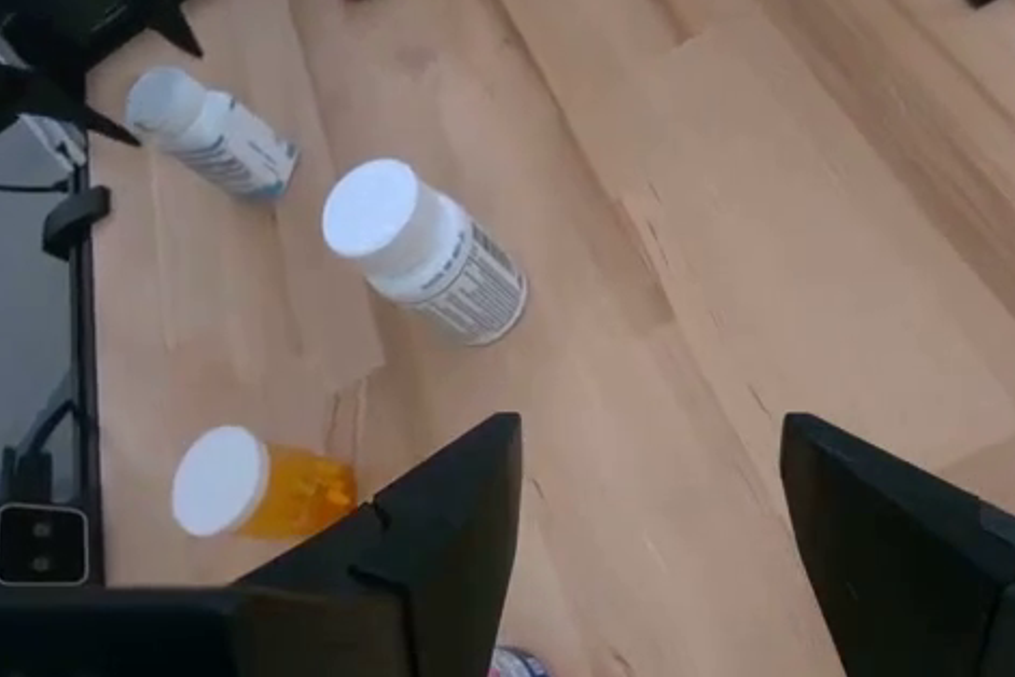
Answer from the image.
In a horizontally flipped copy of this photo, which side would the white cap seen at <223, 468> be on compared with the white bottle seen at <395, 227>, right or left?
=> right
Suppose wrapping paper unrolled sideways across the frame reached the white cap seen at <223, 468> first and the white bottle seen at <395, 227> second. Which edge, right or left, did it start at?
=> left
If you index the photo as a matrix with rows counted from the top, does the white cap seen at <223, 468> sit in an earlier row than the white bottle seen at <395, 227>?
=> no
